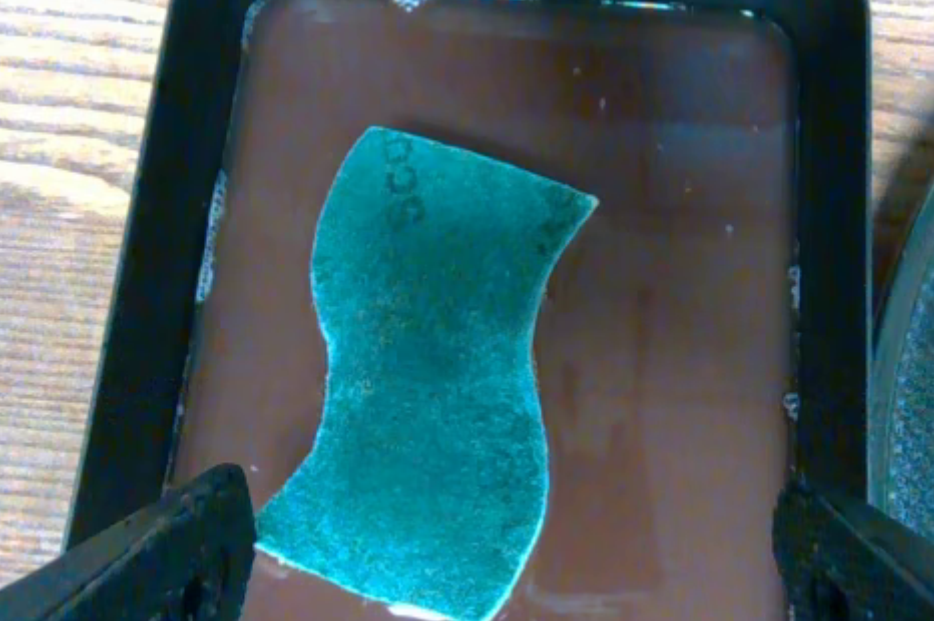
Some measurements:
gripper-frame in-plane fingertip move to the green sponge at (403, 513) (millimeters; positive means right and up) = -26, -52
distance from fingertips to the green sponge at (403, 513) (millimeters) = 75
